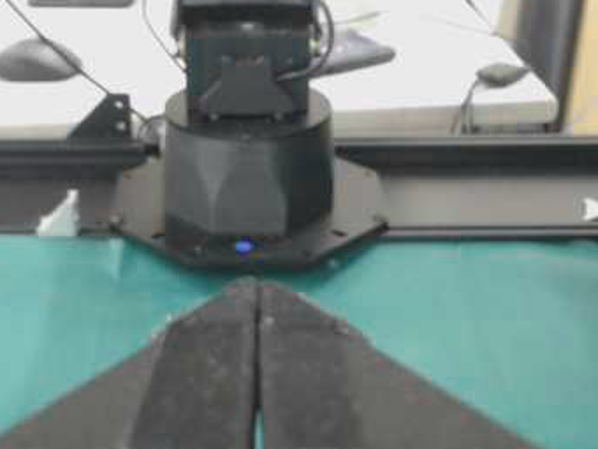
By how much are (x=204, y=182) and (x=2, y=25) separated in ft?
2.062

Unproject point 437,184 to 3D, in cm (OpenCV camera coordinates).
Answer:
(10.9, -3.2, 90.8)

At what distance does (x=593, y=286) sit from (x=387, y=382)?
679mm

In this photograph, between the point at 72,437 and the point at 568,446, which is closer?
the point at 72,437

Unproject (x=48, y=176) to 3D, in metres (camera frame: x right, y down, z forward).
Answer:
(-0.200, -0.038, 0.910)

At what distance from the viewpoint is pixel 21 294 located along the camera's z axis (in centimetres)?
73.7

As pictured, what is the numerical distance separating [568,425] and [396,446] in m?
0.556

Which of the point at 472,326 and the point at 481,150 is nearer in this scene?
the point at 472,326

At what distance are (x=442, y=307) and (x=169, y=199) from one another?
0.675 feet

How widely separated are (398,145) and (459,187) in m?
0.069

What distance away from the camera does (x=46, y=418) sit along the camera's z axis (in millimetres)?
102

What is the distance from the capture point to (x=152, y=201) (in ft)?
2.718

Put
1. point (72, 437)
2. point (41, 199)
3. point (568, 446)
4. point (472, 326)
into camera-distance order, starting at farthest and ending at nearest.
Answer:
1. point (41, 199)
2. point (472, 326)
3. point (568, 446)
4. point (72, 437)

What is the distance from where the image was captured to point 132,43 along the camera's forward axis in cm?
122.7

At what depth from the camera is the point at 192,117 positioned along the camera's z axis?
766 mm

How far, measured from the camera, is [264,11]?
712 mm

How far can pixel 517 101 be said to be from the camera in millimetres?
1116

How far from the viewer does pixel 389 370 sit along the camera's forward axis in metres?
0.117

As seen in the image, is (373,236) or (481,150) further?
(481,150)

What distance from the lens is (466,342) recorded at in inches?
27.63

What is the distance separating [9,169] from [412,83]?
1.382 ft

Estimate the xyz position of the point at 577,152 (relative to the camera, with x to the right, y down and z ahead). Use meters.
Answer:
(0.227, -0.059, 0.946)

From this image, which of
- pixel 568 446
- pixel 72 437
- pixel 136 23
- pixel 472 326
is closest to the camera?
pixel 72 437
